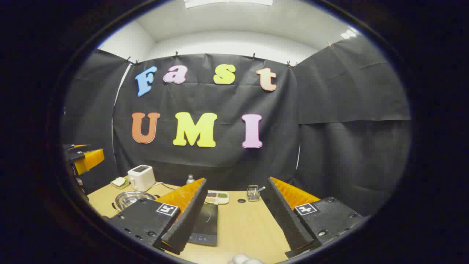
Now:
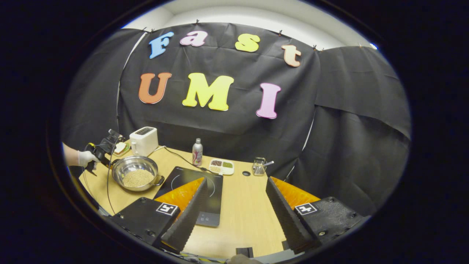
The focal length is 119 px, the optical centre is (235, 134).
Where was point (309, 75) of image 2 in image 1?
[287, 95]
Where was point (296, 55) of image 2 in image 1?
[272, 78]
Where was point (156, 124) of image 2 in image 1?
[151, 163]
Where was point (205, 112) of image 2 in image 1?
[195, 149]
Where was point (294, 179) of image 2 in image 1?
hidden
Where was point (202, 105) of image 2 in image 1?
[191, 143]
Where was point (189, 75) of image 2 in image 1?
[176, 115]
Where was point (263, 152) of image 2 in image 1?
[255, 180]
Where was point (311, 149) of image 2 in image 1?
[304, 167]
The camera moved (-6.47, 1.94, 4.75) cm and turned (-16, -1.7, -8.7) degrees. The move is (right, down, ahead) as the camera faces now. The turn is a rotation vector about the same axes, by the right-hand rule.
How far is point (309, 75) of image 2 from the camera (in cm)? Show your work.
In image 1: (287, 95)
Lens distortion: too large to triangulate
Depth ≈ 74.0 cm
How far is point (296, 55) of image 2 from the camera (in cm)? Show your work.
In image 1: (272, 78)
Lens distortion: too large to triangulate
Depth ≈ 70.6 cm
